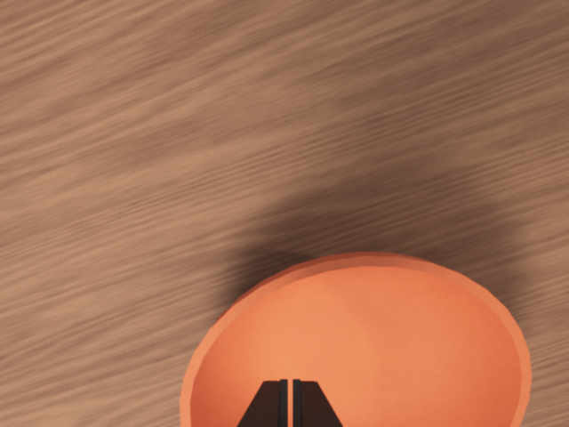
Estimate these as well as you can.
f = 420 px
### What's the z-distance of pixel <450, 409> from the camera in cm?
Around 15.4 centimeters.

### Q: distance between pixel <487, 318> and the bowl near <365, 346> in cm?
Around 4.4 centimeters.

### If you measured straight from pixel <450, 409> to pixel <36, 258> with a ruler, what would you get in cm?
Around 15.3 centimeters.

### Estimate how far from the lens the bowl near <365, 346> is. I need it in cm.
Around 15.4 centimeters.

